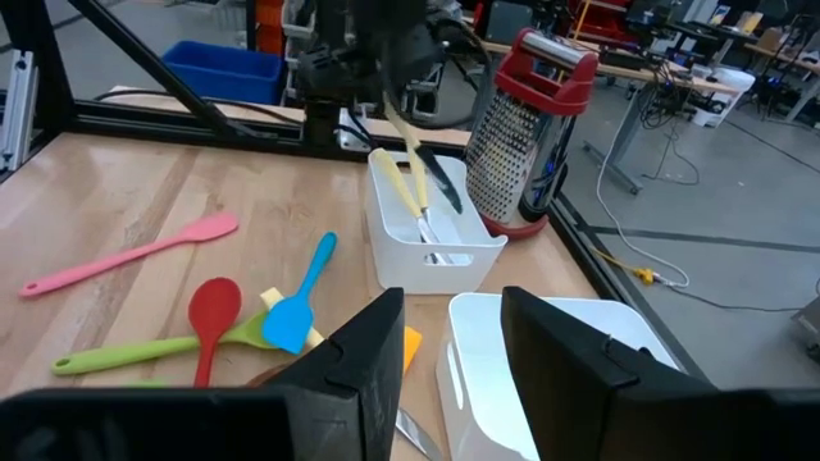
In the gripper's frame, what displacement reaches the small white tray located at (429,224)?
right: 12 millimeters, down: 118 millimeters and forward: 398 millimeters

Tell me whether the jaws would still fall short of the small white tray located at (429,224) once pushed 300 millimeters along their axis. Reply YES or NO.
YES

